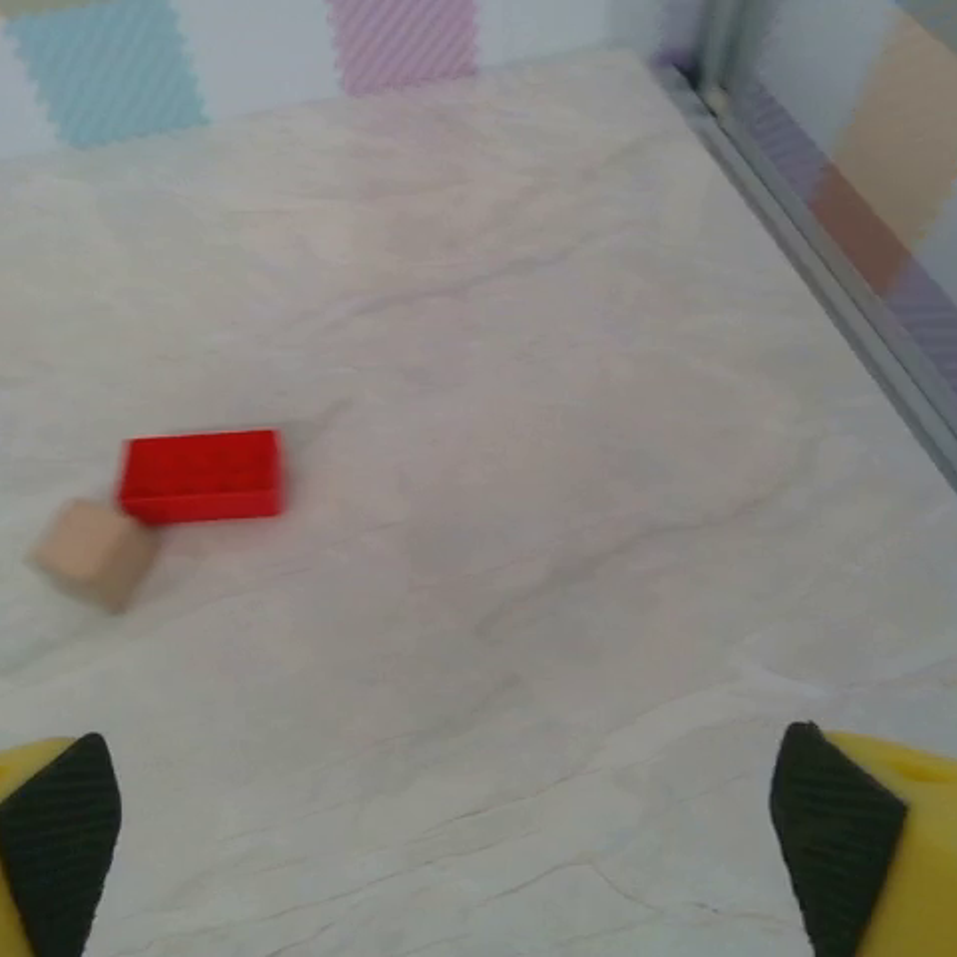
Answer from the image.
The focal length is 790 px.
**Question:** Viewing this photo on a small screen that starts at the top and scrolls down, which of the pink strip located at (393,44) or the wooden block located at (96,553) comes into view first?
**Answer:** the pink strip

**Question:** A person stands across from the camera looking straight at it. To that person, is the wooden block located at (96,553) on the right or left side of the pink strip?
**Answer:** right

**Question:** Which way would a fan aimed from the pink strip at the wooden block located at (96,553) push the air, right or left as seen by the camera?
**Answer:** left

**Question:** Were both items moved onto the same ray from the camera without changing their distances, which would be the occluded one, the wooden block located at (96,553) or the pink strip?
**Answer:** the pink strip

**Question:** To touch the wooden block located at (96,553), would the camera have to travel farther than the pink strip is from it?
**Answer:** no

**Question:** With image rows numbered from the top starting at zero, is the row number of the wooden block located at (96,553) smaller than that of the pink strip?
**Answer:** no

